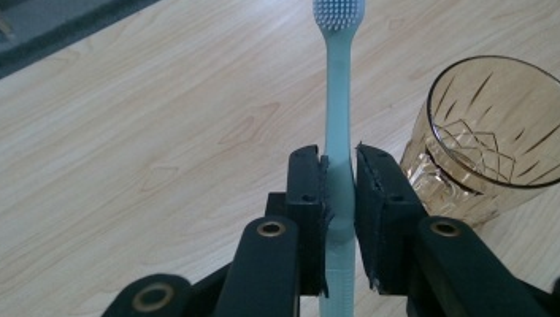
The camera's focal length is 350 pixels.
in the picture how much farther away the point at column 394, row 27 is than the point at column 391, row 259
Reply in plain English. How much farther the point at column 394, row 27 is than the point at column 391, row 259 from the camera: 24.7 cm.
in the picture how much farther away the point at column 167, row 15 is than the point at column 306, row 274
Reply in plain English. How much farther the point at column 167, row 15 is than the point at column 306, row 274 from the camera: 28.1 cm.
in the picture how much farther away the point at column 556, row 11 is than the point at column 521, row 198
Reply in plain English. How much farther the point at column 556, row 11 is than the point at column 521, row 198 from the camera: 15.8 cm.
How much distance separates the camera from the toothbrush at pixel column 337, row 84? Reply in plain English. In this image, the depth of the toothbrush at pixel column 337, row 84 is roughly 9.7 cm.
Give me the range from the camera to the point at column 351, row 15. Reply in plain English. The depth of the point at column 351, row 15 is 9.3 cm.
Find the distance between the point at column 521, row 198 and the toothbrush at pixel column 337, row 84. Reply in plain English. Measured in 3D, the distance from the point at column 521, row 198 to the toothbrush at pixel column 337, row 84 is 12.3 cm.
